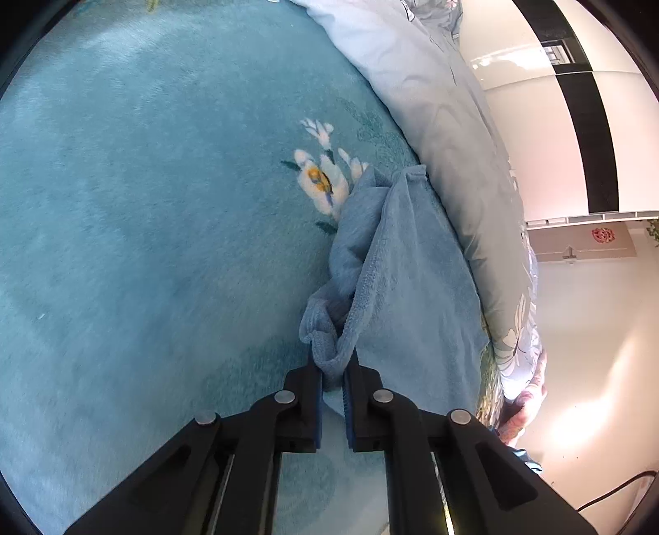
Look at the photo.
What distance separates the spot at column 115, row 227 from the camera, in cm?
It's about 10.1 cm away.
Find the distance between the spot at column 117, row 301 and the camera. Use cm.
The depth is 10.2 cm.
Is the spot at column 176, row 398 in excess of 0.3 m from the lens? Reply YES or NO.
NO
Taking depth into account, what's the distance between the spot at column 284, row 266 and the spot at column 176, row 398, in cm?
Somewhere around 11.3 cm.
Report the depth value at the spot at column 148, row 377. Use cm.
It's 10.8 cm away.
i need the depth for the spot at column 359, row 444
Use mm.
The spot at column 359, row 444 sits about 71 mm away.
